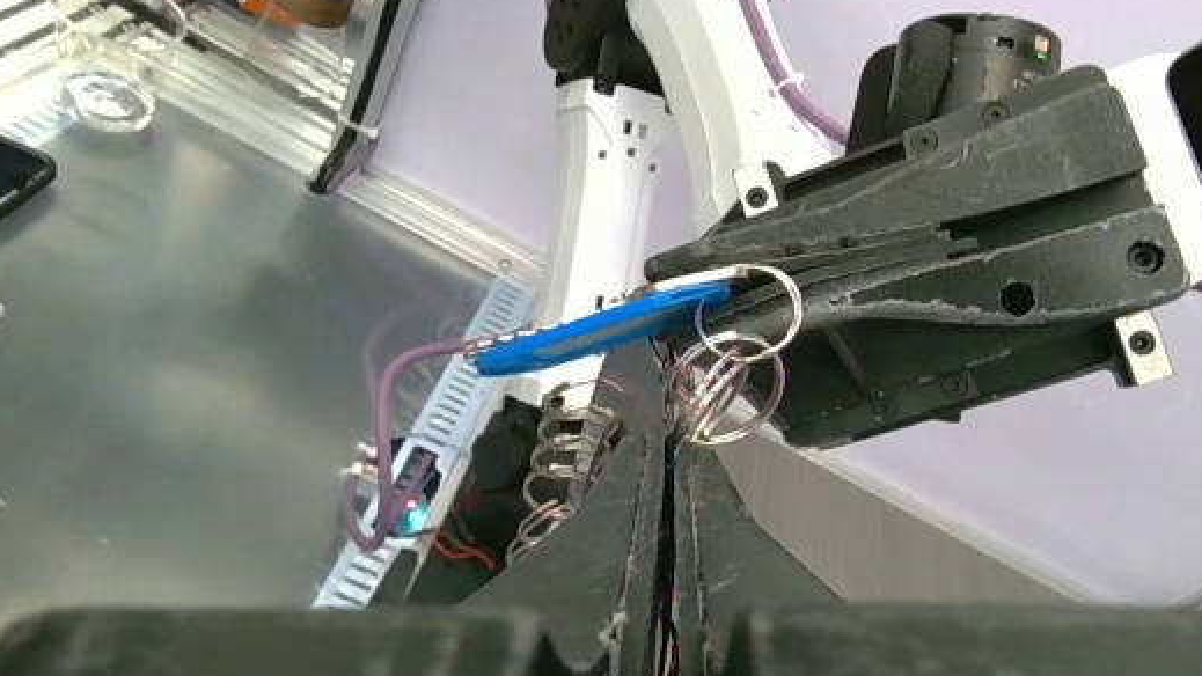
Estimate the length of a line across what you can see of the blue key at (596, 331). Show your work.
Actual span ≈ 4.5 cm
Endpoints: (476, 367), (731, 291)
Span in pixels = √((731 - 476)² + (367 - 291)²) = 266 px
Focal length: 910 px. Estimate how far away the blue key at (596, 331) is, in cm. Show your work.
Depth = focal length · actual span / span in pixels = 910 · 4.5 / 266 = 15.4 cm
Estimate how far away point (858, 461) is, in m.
0.972
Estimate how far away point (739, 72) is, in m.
0.412
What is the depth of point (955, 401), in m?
0.220
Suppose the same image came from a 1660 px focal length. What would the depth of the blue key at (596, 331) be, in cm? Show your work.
Depth = focal length · actual span / span in pixels = 1660 · 4.5 / 266 = 28.1 cm
